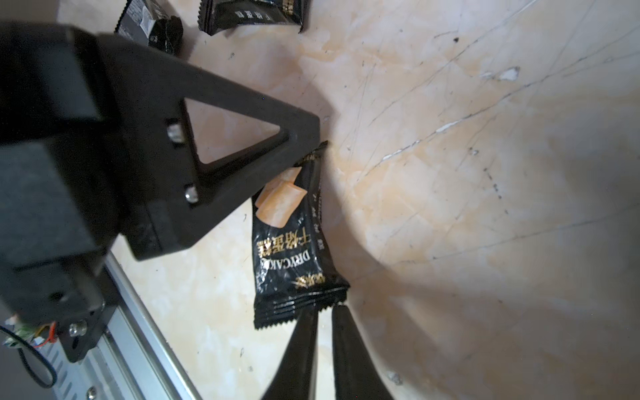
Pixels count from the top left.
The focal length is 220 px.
In the approach direction, what's the distance between the fingertips and the black cookie packet at pixel (291, 249) (metres)?
Answer:
Roughly 0.025 metres ahead of the tips.
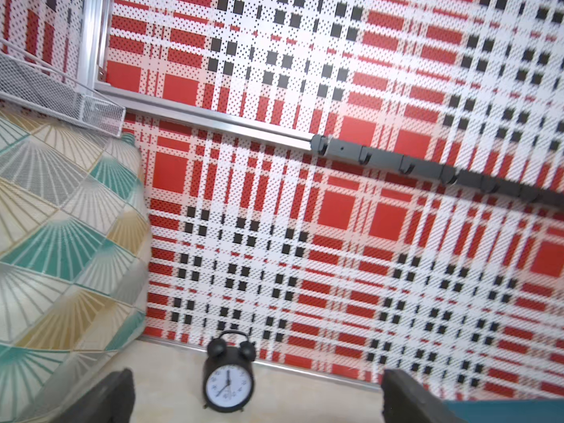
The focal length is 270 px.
In the approach direction, what's the distance between the fingertips and the black alarm clock at pixel (228, 383) (metres)?
Answer:
Roughly 0.226 metres ahead of the tips.
